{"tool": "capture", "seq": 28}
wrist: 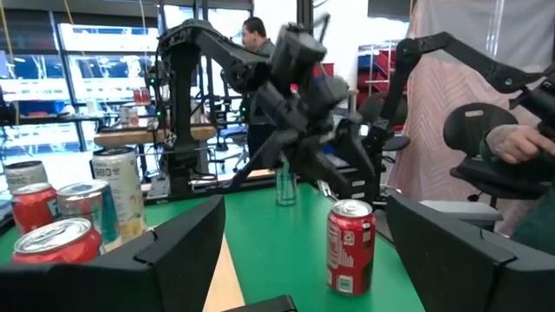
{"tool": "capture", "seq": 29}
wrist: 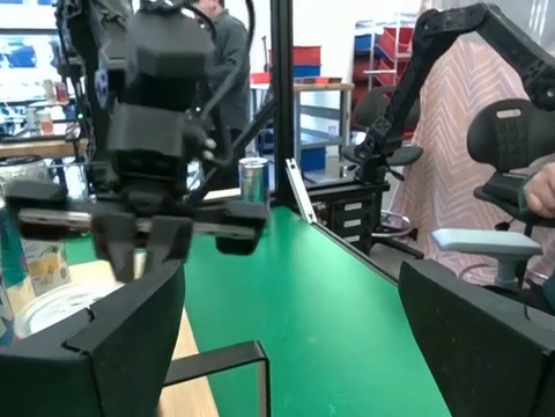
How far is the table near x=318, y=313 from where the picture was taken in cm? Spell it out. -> Forty-seven centimetres
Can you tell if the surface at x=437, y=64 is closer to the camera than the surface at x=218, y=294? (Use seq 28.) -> No
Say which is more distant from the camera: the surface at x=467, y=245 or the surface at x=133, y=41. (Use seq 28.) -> The surface at x=133, y=41
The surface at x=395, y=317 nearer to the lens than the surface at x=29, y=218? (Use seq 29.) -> No
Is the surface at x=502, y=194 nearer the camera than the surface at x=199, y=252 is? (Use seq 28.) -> No
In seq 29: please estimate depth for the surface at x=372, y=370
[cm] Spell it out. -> Thirty-eight centimetres
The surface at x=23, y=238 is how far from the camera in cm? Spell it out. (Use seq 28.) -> Twenty-four centimetres
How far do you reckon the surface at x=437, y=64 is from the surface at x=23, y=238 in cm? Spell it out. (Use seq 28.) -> Two hundred seventy centimetres
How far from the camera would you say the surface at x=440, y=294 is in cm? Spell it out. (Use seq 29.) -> Nine centimetres
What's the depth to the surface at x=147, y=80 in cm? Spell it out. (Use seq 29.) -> Twenty-seven centimetres
